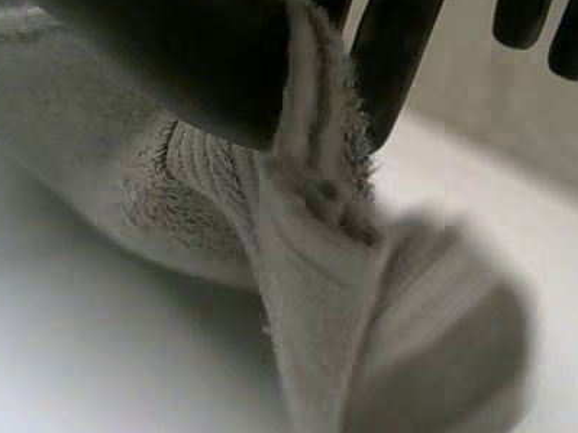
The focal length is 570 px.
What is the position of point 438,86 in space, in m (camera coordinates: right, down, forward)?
(0.200, -0.175, 0.746)

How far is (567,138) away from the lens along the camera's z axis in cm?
64.2

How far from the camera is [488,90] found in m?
0.70

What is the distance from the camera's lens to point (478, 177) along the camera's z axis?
67.0cm

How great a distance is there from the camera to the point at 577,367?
431 mm

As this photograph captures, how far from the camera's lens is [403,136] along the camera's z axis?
730 mm

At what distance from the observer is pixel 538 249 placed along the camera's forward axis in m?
0.55

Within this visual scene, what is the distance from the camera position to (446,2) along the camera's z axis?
70.9cm

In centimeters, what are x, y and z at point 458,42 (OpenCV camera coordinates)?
(21.8, -22.4, 71.0)

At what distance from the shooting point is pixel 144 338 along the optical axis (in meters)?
0.38

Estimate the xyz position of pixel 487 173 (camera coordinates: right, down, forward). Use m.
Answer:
(0.246, -0.054, 0.686)

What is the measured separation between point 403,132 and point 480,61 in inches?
5.20

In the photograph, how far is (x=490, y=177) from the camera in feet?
2.22
